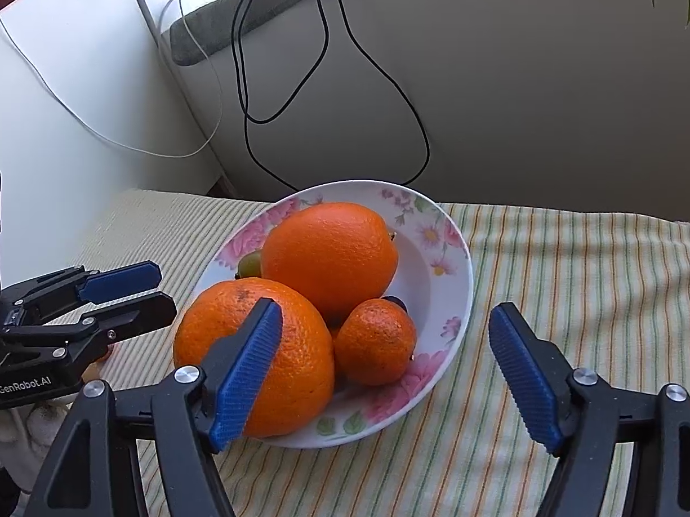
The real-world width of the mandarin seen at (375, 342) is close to 3.4 cm.
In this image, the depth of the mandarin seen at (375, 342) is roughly 13.6 cm.
